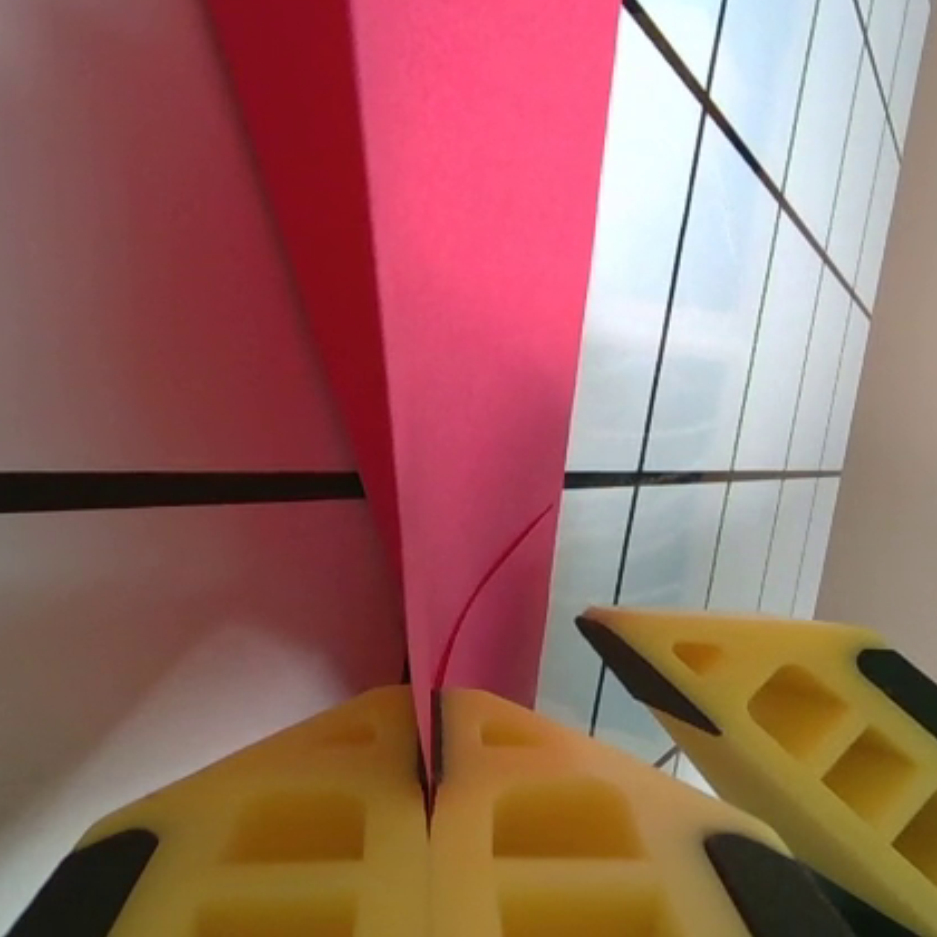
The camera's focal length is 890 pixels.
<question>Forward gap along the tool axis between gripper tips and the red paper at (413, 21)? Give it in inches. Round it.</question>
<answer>2 inches</answer>
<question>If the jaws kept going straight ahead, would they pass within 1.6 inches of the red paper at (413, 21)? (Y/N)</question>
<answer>N</answer>
